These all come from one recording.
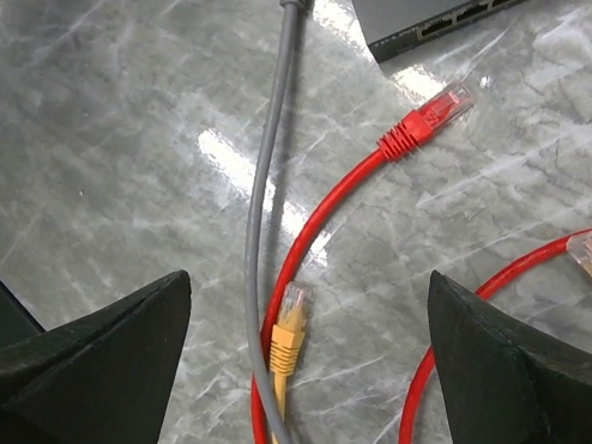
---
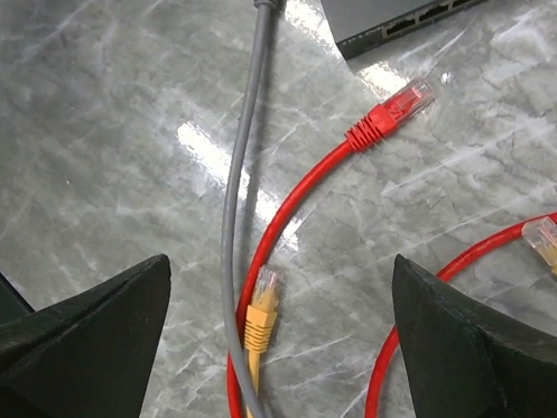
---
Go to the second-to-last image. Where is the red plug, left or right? Right
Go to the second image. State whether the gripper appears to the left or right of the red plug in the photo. Left
